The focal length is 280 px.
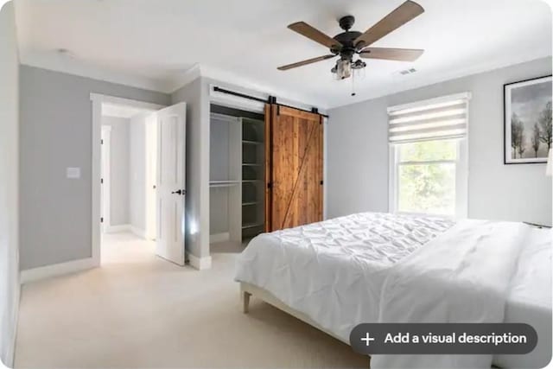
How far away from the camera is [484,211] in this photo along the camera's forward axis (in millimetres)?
3402

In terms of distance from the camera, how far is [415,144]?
3994 mm

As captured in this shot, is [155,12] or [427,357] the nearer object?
[427,357]

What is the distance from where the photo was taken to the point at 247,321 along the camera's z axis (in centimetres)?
218

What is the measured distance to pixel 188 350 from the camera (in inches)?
70.9

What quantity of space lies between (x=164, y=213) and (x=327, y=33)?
9.88 feet

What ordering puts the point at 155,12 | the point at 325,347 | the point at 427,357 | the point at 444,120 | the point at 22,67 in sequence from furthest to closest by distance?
the point at 444,120 → the point at 22,67 → the point at 155,12 → the point at 325,347 → the point at 427,357

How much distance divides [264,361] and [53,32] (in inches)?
130

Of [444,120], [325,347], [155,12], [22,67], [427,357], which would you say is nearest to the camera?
[427,357]

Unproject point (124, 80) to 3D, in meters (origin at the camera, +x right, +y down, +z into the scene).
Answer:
(-1.98, -1.35, 3.62)

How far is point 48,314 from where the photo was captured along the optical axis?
225cm

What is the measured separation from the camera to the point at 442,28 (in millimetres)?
2506

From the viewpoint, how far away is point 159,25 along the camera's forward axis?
2447 millimetres

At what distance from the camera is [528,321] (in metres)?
1.08

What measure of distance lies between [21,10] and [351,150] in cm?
425

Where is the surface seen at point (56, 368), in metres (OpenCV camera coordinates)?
(-1.29, 1.08, 1.63)

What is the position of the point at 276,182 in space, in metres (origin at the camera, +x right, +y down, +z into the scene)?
(-0.01, -0.03, 4.26)

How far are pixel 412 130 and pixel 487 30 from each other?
1.54 meters

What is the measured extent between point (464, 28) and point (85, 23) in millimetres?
3360

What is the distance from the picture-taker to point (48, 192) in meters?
3.12

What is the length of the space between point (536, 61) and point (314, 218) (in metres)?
3.46

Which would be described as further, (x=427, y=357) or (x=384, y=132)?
(x=384, y=132)
